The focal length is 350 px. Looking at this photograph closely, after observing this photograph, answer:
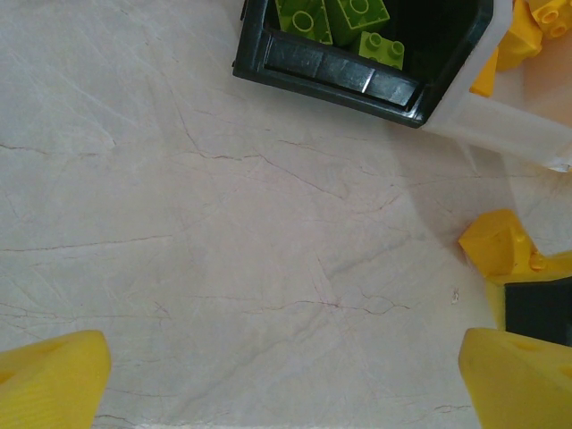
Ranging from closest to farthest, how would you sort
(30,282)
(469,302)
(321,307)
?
(30,282), (321,307), (469,302)

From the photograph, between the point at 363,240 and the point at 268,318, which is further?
the point at 363,240

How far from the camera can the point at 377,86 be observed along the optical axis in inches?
7.88

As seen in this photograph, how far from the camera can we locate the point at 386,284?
0.226 meters

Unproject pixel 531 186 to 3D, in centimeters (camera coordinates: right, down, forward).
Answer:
(19.7, -2.3, 27.3)

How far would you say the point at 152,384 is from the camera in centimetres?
18.1

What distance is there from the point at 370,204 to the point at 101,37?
19.0 centimetres

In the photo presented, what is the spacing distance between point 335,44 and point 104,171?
16.5cm

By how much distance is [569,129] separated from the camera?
22.8cm

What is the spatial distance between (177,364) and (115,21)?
19.8 centimetres

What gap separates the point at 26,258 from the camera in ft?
0.570

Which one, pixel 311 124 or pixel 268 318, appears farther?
pixel 311 124

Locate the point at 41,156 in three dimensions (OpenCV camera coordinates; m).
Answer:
(-0.125, -0.031, 0.182)

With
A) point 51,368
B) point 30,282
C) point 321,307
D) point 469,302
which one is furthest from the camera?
point 469,302

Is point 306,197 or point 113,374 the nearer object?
point 113,374

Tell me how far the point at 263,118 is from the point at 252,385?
6.20 inches

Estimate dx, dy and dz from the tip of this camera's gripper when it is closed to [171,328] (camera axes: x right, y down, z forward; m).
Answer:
(-0.060, 0.025, 0.095)

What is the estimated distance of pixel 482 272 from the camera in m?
0.234

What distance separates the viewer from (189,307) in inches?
7.55

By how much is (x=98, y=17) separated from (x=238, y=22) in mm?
82

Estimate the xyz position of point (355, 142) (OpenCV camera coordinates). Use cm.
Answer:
(5.0, -4.9, 23.4)

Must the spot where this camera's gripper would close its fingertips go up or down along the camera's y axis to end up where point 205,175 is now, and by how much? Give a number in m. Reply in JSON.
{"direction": "up", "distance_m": 0.058}

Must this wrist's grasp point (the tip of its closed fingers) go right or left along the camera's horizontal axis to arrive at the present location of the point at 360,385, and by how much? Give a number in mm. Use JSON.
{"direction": "right", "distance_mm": 48}

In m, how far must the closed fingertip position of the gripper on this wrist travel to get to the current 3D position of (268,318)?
0.113

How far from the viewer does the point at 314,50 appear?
0.186 meters

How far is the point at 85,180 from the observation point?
0.611ft

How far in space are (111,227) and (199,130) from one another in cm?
7.4
